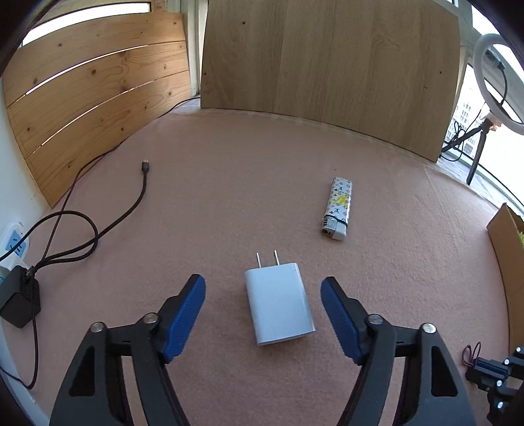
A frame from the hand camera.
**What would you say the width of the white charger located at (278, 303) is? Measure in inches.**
1.4 inches

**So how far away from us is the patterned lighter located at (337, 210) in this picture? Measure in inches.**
7.0 inches

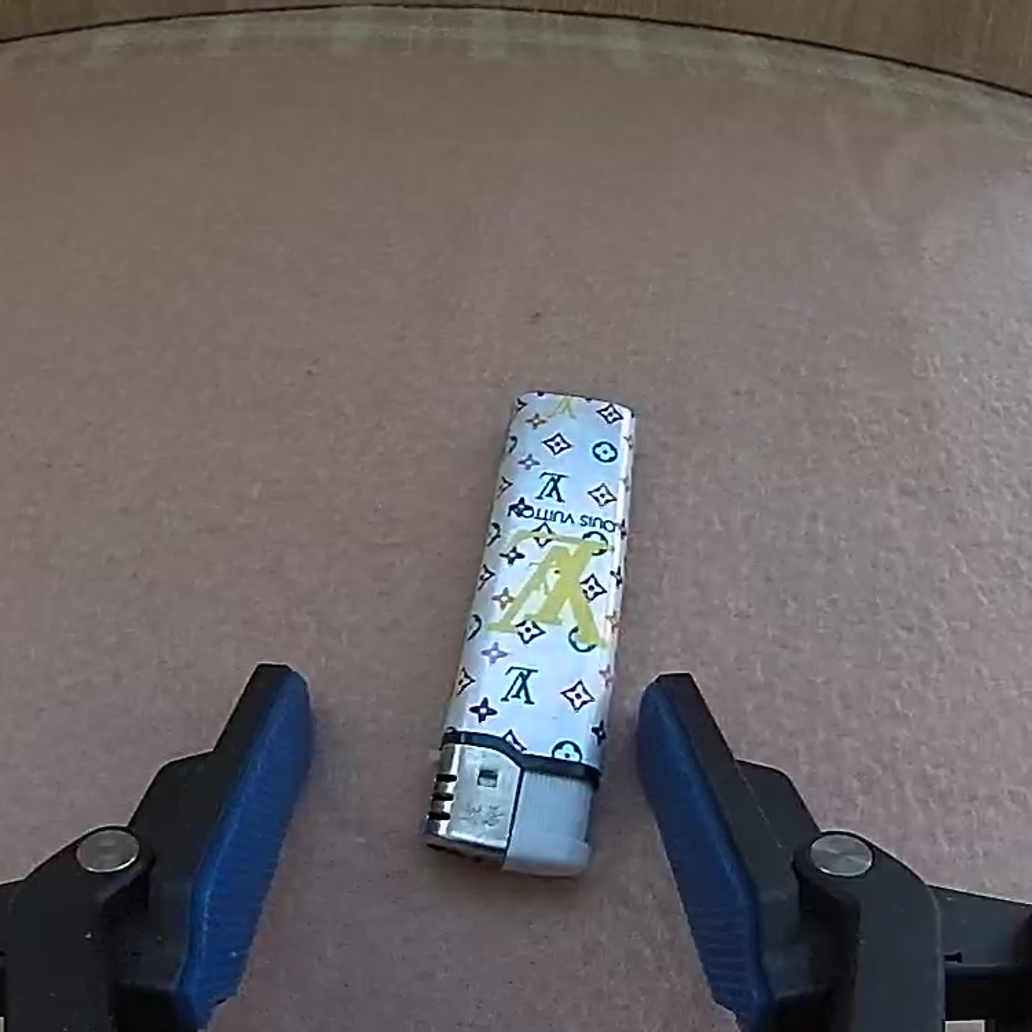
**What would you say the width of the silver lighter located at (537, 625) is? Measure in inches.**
0.9 inches

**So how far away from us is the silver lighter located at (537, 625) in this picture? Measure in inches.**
4.9 inches

